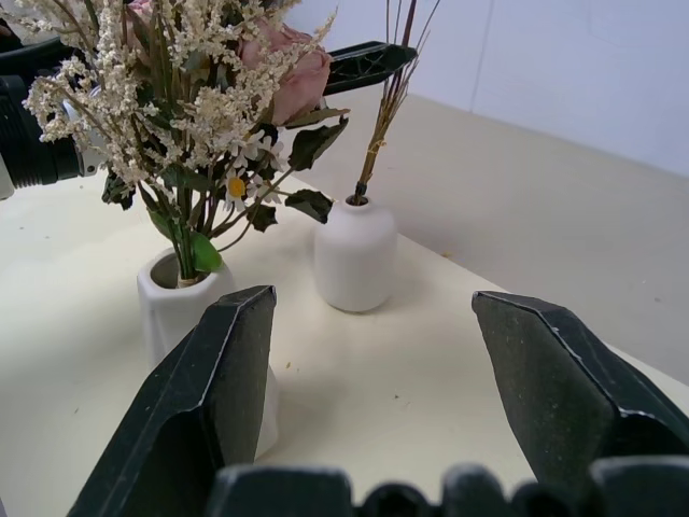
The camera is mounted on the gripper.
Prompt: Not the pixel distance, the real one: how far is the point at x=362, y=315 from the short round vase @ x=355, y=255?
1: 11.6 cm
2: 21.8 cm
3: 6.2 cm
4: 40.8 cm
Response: 3

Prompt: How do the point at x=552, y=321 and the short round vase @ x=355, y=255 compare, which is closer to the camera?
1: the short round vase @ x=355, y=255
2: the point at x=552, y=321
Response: 2

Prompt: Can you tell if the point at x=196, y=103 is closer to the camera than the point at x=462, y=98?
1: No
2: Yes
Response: 2

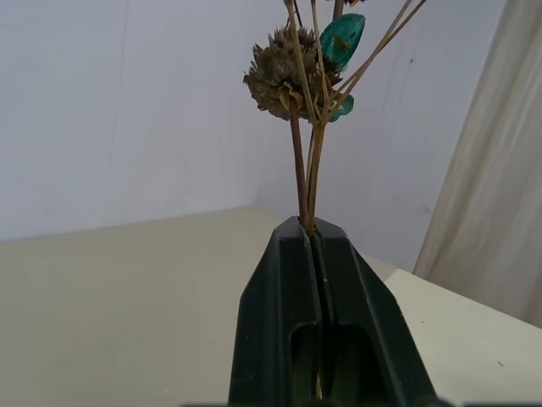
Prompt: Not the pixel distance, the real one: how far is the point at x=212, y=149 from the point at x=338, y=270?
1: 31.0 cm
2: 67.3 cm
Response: 2

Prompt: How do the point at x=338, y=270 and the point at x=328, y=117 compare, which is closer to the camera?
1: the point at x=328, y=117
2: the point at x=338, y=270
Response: 2

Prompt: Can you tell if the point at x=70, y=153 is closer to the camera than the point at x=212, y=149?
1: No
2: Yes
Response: 2

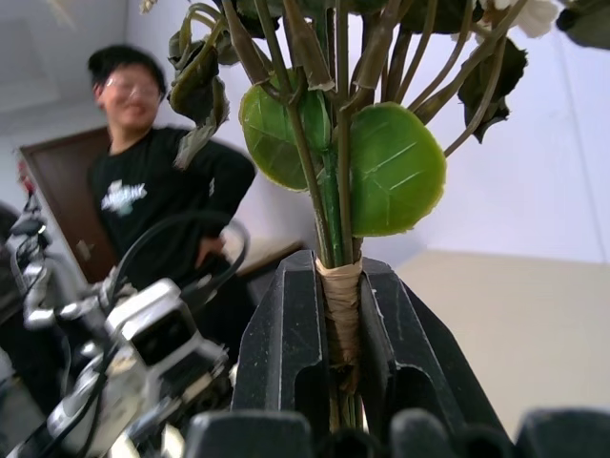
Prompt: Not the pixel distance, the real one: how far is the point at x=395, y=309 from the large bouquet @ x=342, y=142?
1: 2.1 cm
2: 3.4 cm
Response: 2

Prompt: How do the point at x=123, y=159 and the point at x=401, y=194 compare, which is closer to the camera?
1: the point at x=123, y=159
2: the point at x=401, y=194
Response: 2

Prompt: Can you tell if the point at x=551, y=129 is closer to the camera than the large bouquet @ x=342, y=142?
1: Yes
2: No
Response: 2

